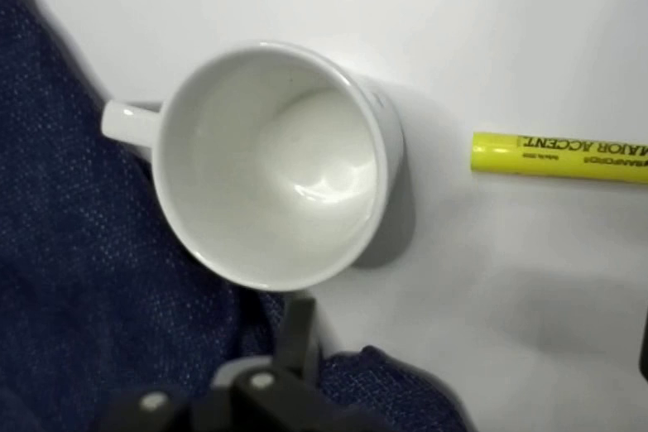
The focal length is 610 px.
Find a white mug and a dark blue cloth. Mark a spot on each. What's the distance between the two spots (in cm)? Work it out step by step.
White mug: pixel (272, 136), depth ~ 30.7 cm
Dark blue cloth: pixel (33, 283), depth ~ 33.1 cm
Offset in the image plane ~ 15.4 cm
Depth offset = 33.1 - 30.7 = 2.4 cm
Straight-line distance = sqrt(offset in the image plane**2 + depth offset**2) = sqrt(15.4**2 + 2.4**2) = 15.6 cm
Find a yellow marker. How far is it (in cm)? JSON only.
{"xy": [530, 155], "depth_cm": 27.5}
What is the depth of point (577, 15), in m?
0.27
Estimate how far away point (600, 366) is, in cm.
31.0
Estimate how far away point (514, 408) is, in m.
0.33
